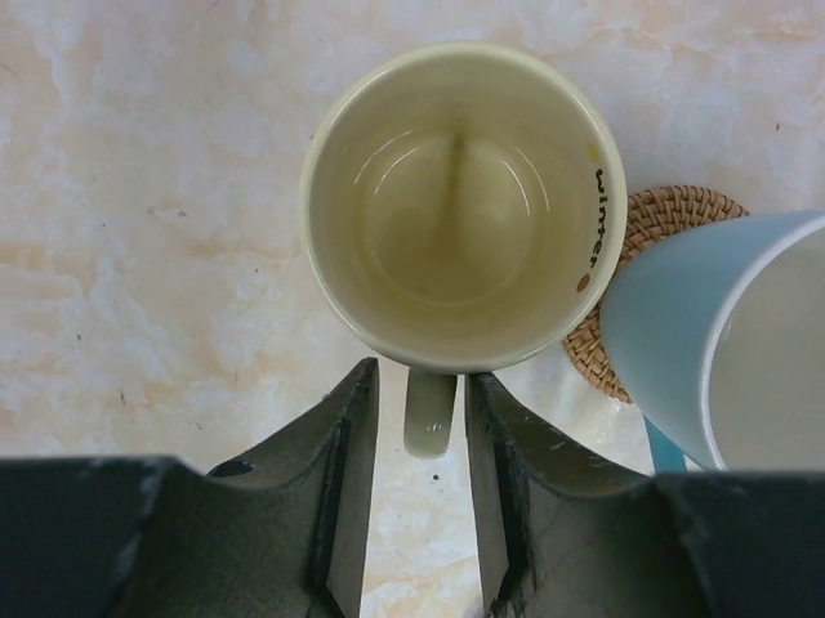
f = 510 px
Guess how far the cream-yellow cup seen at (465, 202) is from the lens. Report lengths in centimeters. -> Around 16.4 cm.
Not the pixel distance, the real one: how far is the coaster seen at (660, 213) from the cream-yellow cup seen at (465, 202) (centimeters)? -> Around 10.1 cm.
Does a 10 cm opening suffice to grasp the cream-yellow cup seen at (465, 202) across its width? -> Yep.
